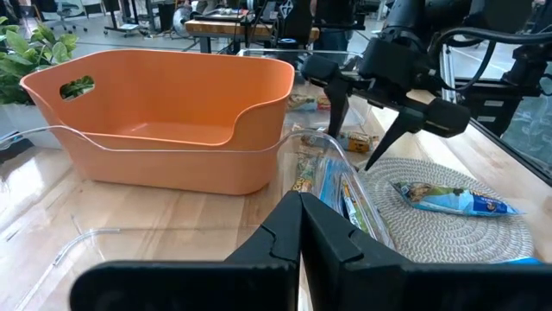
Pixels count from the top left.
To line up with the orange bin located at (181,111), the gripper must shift left.
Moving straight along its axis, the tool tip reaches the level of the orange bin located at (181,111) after 35 cm.
